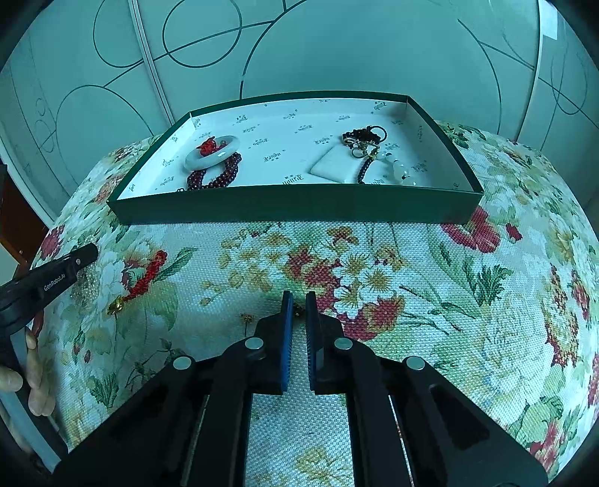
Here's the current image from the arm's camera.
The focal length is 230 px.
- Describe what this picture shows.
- A black two-fingered gripper reaches over a table with a flowered cloth, where a shallow open box holds jewelry and a red beaded piece lies outside it, while a hand and another black device show at the left.
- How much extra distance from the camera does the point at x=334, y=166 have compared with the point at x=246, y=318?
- approximately 7.0 cm
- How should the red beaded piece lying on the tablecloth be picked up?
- Grip it gently by the beads and lift it slowly so the strand doesn't snag or break.
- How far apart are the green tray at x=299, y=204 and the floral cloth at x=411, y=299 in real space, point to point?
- approximately 9.5 cm
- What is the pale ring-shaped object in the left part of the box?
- It looks like a smooth, pale bangle bracelet.
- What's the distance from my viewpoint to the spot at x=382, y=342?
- approximately 11.1 cm
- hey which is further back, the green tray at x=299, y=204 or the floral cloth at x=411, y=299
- the green tray
